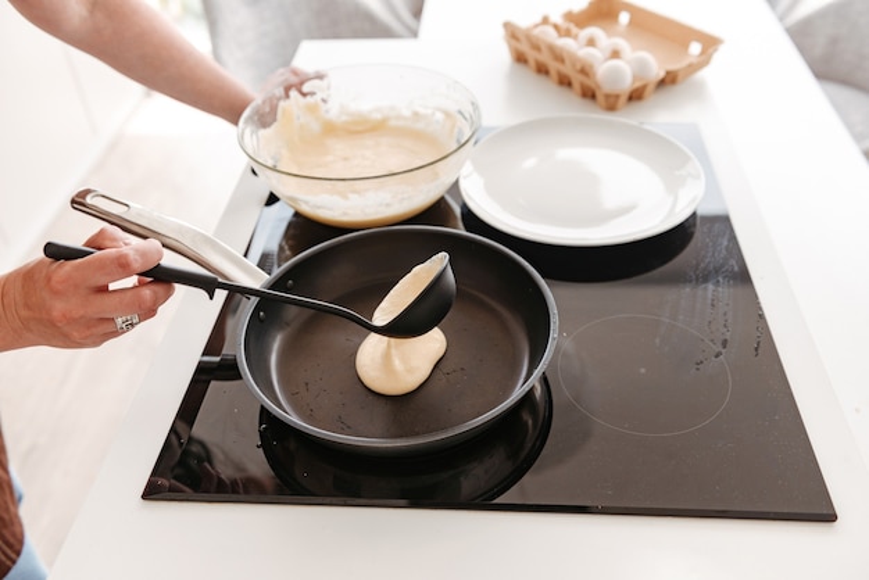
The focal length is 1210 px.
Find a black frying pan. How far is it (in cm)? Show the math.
Location: (325, 343)
Endpoints: (71, 201), (542, 372)
Size in pixels = sqrt((542 - 71)^2 + (372 - 201)^2) = 501 px
Physical size ≈ 44.0 cm
Distance from the camera = focal length * physical size / size in pixels = 1210 * 44.0 / 501 = 106.3 cm
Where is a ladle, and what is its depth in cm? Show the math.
Location: (393, 328)
Endpoints: (46, 256), (446, 311)
Size in pixels = sqrt((446 - 46)^2 + (311 - 256)^2) = 404 px
Physical size ≈ 33.2 cm
Distance from the camera = focal length * physical size / size in pixels = 1210 * 33.2 / 404 = 99.4 cm
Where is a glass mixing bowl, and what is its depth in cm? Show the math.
Location: (361, 142)
Endpoints: (247, 156), (478, 128)
Size in pixels = sqrt((478 - 247)^2 + (156 - 128)^2) = 233 px
Physical size ≈ 25.3 cm
Distance from the camera = focal length * physical size / size in pixels = 1210 * 25.3 / 233 = 131.4 cm
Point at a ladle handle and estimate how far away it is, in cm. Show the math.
Location: (210, 283)
Endpoints: (43, 247), (379, 328)
Size in pixels = sqrt((379 - 43)^2 + (328 - 247)^2) = 346 px
Physical size ≈ 28.2 cm
Distance from the camera = focal length * physical size / size in pixels = 1210 * 28.2 / 346 = 98.6 cm
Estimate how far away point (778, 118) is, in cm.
141.7
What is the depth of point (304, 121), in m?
1.34
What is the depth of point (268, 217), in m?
1.29
